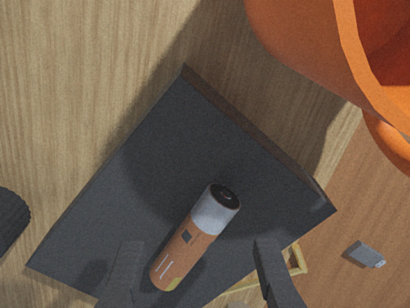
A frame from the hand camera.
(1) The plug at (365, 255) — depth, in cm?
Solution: Maybe 20.0 cm.
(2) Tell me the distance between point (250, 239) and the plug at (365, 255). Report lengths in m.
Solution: I get 0.113 m.
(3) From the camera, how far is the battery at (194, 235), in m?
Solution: 0.124 m or so.
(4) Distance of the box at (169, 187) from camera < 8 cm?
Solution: No
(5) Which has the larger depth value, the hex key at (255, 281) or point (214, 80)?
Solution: It would be the hex key at (255, 281).
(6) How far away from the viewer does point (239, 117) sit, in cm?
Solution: The depth is 13.2 cm.
